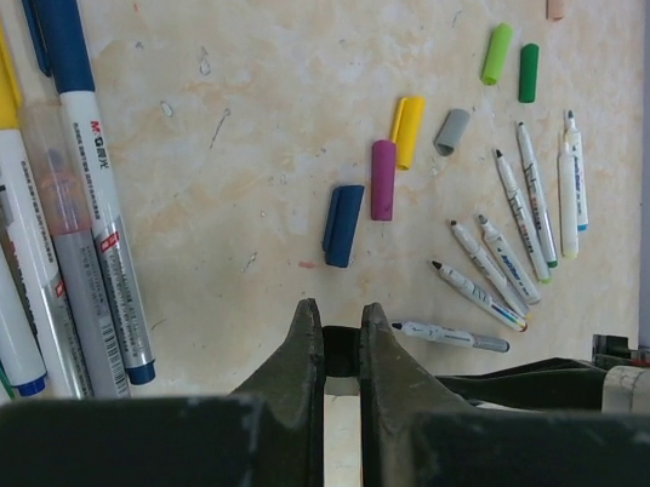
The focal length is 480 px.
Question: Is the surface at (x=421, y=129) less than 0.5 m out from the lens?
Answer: Yes.

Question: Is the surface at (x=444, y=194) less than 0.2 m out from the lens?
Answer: No.

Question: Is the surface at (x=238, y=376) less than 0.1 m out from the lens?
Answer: No.

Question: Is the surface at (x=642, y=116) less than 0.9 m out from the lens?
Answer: Yes.

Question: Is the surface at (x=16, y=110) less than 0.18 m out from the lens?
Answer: Yes.

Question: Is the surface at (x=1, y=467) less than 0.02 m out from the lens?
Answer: No.

